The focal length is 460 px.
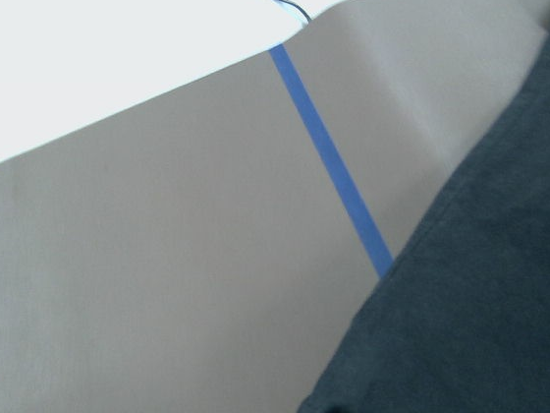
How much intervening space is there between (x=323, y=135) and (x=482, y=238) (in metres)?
0.103

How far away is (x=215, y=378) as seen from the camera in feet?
0.713

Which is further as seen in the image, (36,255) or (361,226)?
(36,255)

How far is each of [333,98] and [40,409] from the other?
0.765 feet

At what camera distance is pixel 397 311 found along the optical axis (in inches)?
8.26

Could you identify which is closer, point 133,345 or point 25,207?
point 133,345

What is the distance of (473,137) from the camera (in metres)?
0.247

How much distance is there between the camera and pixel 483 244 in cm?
21.7

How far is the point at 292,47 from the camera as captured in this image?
11.96 inches

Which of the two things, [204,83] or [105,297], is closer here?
[105,297]

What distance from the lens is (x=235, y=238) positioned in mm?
249

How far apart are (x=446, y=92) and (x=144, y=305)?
8.11 inches

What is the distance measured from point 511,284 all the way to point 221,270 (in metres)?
0.140

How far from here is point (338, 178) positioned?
253mm

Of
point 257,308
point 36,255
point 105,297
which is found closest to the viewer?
point 257,308

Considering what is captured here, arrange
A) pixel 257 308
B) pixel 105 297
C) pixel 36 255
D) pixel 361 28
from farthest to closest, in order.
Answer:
pixel 361 28 → pixel 36 255 → pixel 105 297 → pixel 257 308

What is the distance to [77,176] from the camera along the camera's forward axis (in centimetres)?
29.2

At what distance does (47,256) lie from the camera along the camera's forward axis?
0.269m

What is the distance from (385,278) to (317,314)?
0.121ft

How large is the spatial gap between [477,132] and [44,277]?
0.256m

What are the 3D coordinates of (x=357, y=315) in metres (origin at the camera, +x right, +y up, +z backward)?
(0.039, -0.051, -0.215)

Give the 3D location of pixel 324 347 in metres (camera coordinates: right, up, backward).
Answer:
(0.023, -0.066, -0.214)

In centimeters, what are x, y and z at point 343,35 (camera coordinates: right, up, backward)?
(4.4, 11.1, -29.9)
